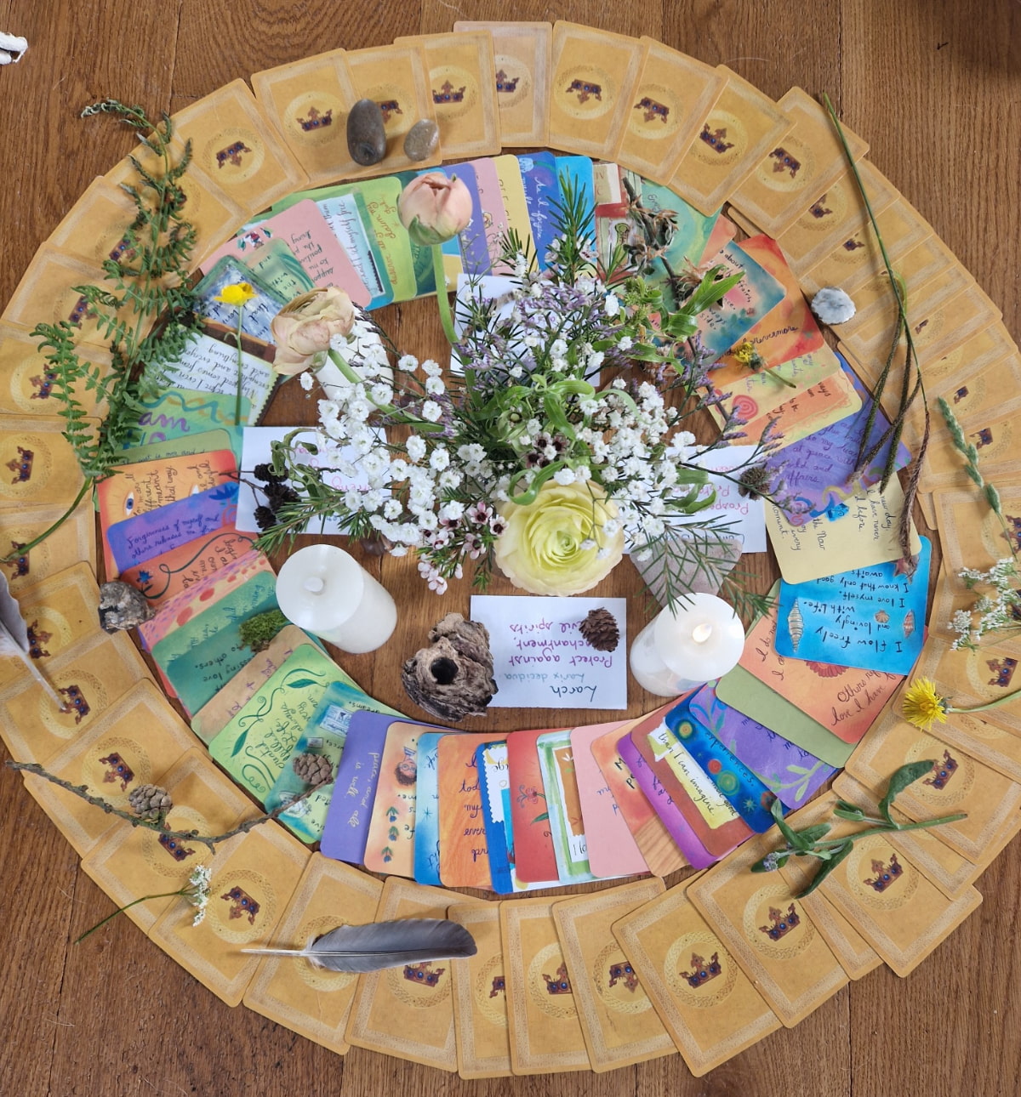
Depth of the pink card located at <305, 249> from the viewer? Roughly is fine.
Answer:
0.94 m.
How much is the width of the bird feather located at <382, 945>? Roughly is fine.
Answer:
Looks like 0.03 m.
How long is the sage leaf sprig located at <851, 813>, measured along its longest visible side? Roughly is fine.
Answer:
Looks like 0.17 m.
If I'm looking through this camera, how far away is the sage leaf sprig located at <851, 813>? Roughly is fine.
Answer:
The depth is 0.90 m.
